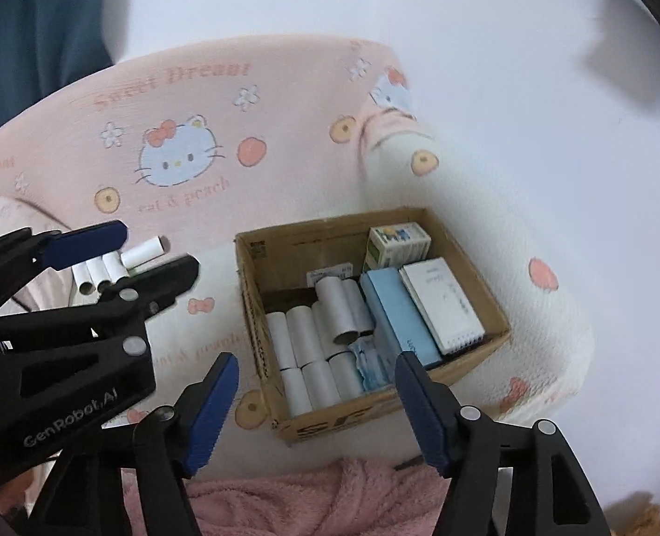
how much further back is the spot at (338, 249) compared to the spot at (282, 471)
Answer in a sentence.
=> Along the viewing axis, the spot at (338, 249) lies beyond the spot at (282, 471) by 11.9 centimeters.
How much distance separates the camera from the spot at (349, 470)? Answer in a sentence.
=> Relative to the camera, the spot at (349, 470) sits at a depth of 30.1 centimeters.
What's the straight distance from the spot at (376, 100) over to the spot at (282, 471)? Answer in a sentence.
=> The spot at (376, 100) and the spot at (282, 471) are 73.1 centimeters apart.
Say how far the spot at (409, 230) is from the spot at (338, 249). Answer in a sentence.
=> distance from the spot at (409, 230) to the spot at (338, 249) is roughly 11.4 centimeters
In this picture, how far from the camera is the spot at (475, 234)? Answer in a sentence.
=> The camera sees the spot at (475, 234) at a depth of 35.9 centimeters.
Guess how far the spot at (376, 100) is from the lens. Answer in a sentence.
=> The spot at (376, 100) has a depth from the camera of 56.9 centimeters.
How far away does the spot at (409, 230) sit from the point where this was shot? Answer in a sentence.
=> In camera coordinates, the spot at (409, 230) has a depth of 43.6 centimeters.
